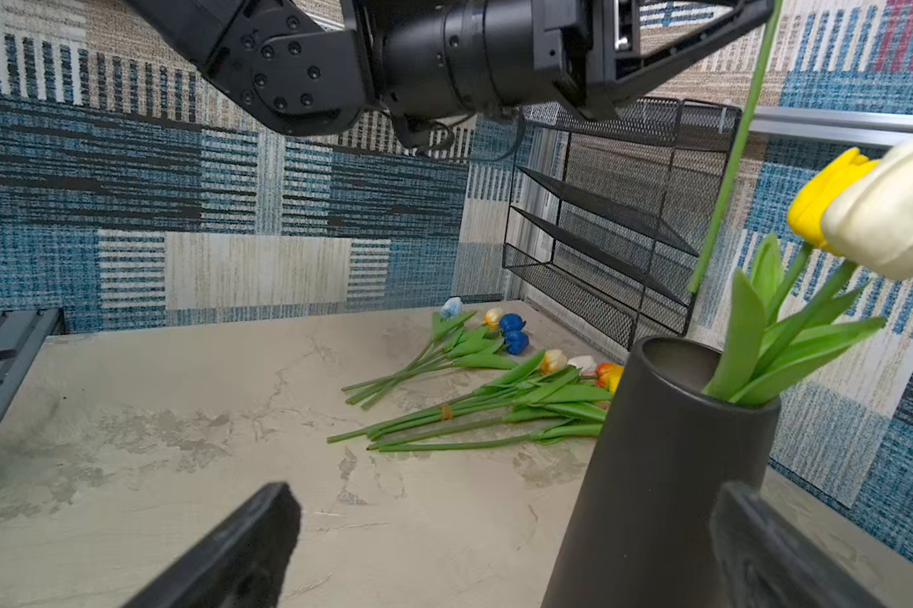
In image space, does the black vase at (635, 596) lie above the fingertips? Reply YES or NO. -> NO
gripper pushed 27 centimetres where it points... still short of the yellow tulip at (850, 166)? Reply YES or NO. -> NO
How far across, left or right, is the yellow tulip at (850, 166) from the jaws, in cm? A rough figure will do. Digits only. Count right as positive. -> 16
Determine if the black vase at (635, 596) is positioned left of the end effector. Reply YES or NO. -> NO
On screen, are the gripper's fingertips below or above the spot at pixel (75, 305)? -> below
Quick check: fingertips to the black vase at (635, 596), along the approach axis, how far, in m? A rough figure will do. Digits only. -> 0.06
